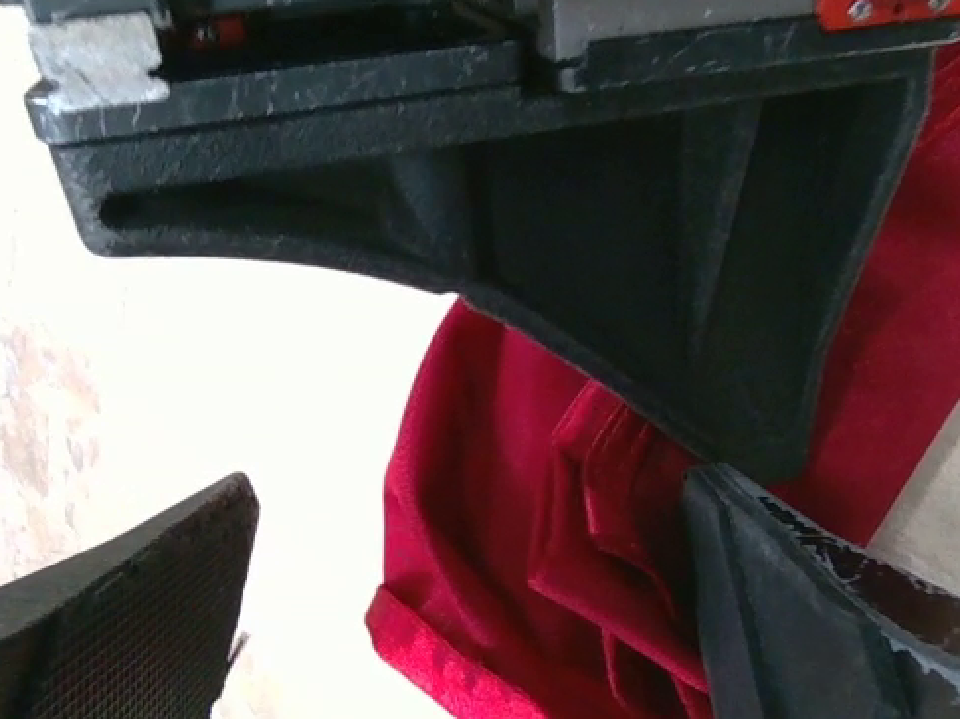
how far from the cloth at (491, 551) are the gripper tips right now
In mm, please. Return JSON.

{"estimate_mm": 36}

